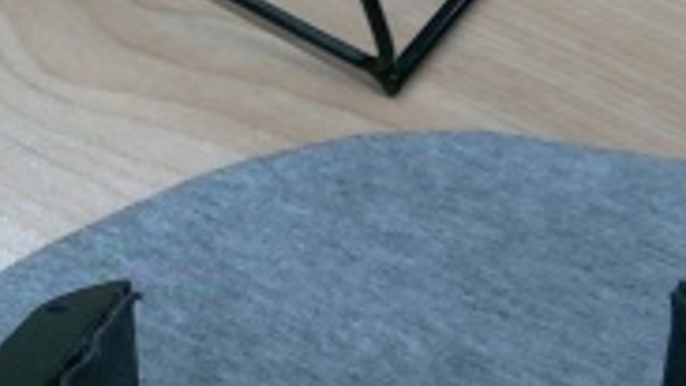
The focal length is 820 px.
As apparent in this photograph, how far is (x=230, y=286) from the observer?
13.4cm

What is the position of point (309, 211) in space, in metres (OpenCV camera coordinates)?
(-0.006, 0.004, 0.143)

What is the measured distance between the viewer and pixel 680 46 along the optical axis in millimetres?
174

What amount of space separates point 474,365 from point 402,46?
0.07 meters

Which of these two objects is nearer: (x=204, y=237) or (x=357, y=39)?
(x=204, y=237)

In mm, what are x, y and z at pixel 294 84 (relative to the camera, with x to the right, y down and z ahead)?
(-10, -21, 167)

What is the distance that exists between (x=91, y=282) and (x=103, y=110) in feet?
0.14

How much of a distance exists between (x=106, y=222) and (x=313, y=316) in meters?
0.04

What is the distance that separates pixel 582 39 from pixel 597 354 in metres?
0.07

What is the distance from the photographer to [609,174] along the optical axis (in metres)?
0.15

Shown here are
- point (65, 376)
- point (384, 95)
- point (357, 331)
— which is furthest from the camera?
point (384, 95)

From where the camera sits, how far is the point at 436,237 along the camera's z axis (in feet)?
0.47

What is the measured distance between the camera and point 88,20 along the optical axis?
175 millimetres

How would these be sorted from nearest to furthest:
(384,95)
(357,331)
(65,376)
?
(65,376) < (357,331) < (384,95)

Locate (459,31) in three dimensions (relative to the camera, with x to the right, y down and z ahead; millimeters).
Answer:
(24, -33, 175)

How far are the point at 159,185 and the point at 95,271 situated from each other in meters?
0.03

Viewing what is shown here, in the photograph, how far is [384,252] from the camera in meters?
0.14

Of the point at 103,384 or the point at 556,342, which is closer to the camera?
the point at 103,384

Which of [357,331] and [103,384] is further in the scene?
[357,331]

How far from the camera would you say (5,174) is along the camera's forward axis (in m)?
0.15

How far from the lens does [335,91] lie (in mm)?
166

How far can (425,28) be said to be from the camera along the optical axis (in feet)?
0.56
